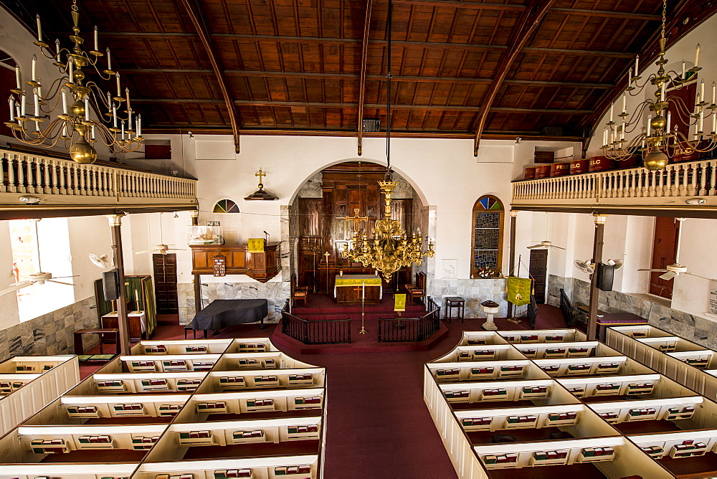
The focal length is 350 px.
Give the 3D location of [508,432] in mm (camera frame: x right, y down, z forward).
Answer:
(2457, 3161, 5684)

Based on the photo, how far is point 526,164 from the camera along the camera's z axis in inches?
498

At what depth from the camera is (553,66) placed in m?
10.3

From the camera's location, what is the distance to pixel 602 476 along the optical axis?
183 inches

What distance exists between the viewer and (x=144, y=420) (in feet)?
18.6

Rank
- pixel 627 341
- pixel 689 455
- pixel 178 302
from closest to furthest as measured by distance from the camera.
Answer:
pixel 689 455 < pixel 627 341 < pixel 178 302

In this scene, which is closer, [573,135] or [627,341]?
[627,341]

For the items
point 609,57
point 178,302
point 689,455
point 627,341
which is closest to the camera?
point 689,455

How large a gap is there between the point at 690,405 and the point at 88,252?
14.4 m

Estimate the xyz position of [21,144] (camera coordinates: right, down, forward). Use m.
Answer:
(-7.33, -2.07, 7.56)

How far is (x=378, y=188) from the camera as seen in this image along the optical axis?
47.9 ft

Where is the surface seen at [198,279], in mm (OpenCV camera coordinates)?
(-5332, 1324, 11562)

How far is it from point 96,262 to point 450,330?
10064 millimetres

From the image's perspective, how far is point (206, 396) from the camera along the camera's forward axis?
5633mm

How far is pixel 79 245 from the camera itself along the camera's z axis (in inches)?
397

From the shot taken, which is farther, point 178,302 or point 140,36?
point 178,302

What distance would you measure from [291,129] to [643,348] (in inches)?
452

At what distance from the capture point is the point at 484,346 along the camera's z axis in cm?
752

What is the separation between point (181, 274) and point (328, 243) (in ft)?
18.6

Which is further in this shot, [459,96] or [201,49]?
[459,96]

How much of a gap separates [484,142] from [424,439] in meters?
9.93

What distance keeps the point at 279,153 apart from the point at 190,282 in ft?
17.8

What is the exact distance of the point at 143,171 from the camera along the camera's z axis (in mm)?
9109
